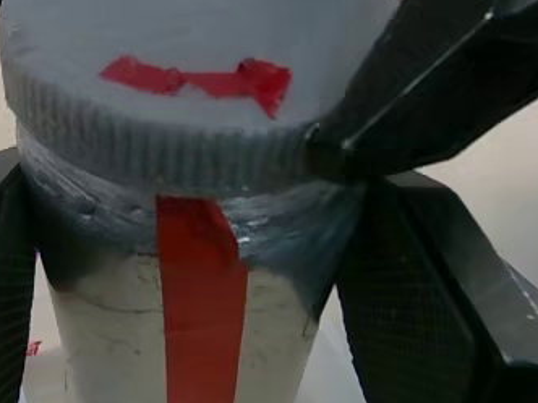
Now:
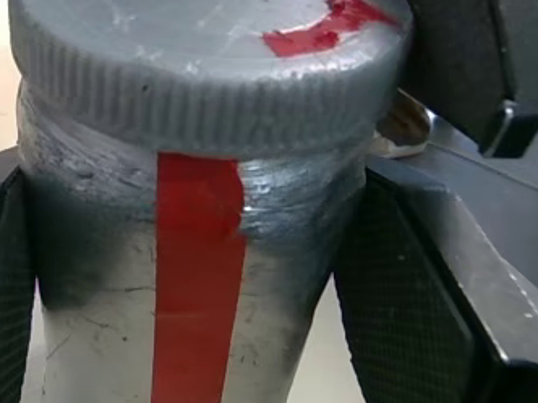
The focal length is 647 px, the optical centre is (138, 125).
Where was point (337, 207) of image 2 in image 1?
on the gripper
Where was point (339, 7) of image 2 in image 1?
moved
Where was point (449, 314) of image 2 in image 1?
on the gripper
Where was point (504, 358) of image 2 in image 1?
on the gripper
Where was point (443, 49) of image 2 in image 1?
on the gripper
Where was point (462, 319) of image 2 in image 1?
on the gripper
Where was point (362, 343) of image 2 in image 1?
on the gripper
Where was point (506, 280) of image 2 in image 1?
on the gripper
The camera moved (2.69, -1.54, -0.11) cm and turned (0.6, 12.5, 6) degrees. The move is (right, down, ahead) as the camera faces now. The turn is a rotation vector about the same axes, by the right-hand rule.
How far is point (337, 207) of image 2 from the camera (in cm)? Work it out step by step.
Match in image 1: it moves with the camera, so can't triangulate
Estimated depth ≈ 7.4 cm
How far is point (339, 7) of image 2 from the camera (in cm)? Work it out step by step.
Match in image 1: it moved, so can't triangulate
Estimated depth ≈ 7.0 cm
